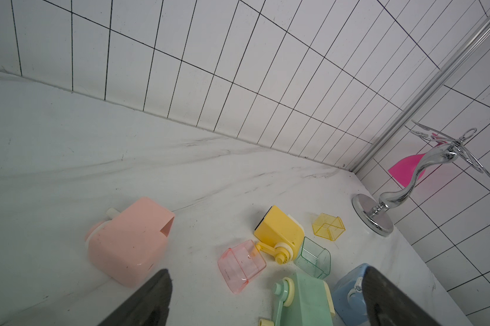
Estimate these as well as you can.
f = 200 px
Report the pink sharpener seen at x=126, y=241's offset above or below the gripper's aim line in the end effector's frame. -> 0.079m down.
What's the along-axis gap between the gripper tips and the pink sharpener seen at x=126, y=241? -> 0.093m forward.
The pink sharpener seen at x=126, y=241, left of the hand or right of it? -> Left!
